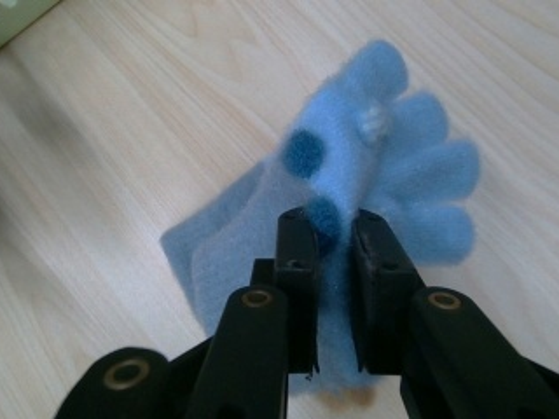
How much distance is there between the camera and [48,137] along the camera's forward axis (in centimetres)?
23.1

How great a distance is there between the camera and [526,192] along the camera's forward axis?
0.601 feet

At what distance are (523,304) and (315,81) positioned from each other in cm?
15.4

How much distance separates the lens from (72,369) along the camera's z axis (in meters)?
0.20

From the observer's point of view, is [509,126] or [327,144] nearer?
[327,144]

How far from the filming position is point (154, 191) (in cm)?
21.4

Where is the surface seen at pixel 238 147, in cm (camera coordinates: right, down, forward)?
(-2.3, -3.4, 21.1)

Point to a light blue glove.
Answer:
(372, 175)

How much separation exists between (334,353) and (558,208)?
15.7cm

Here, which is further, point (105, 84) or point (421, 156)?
point (105, 84)

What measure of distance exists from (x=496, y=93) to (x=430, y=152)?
0.381 feet

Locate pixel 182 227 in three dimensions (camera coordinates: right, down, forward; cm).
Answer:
(-5.2, 1.0, 20.5)

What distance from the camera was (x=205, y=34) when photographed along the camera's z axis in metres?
0.23

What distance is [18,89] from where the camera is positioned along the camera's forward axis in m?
0.24

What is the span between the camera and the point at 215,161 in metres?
0.21

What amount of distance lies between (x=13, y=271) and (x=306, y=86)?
19.7 cm

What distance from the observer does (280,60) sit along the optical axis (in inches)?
8.51
